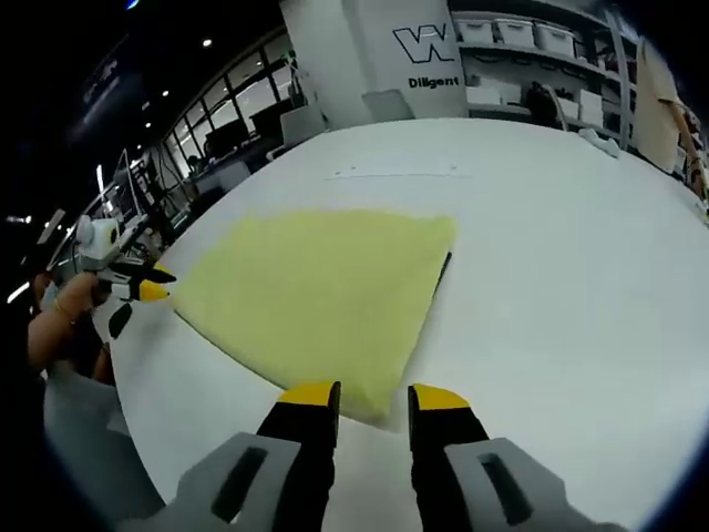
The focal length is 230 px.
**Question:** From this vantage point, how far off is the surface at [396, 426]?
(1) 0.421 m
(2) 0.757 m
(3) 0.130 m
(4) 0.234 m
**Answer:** 3

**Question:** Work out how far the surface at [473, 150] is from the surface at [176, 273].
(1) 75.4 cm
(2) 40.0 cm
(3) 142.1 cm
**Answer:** 1

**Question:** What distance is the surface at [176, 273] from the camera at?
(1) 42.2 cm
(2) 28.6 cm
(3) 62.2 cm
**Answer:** 1

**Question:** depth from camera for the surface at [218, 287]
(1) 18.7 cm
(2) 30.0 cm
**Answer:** 2

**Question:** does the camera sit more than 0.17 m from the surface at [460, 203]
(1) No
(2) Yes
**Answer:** 2

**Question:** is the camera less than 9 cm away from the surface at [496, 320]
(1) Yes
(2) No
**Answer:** 2

